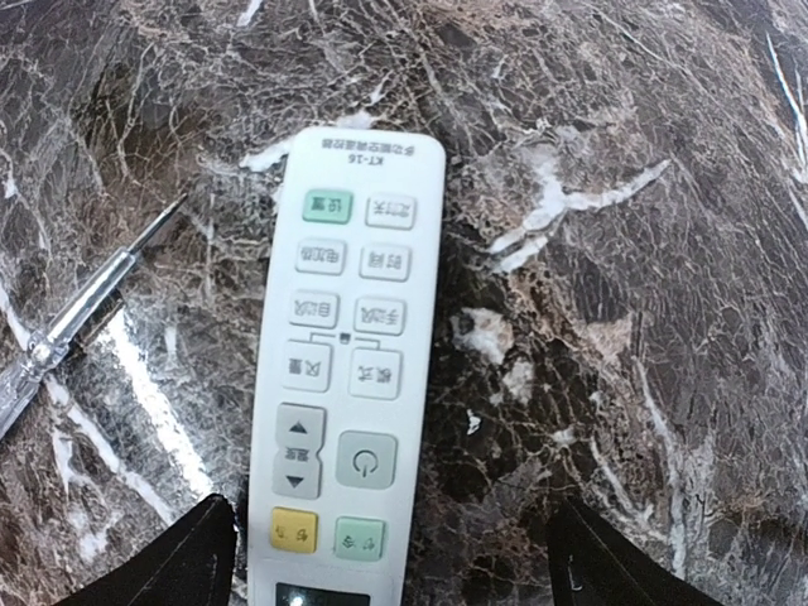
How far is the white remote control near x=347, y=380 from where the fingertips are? Close to 39 mm.
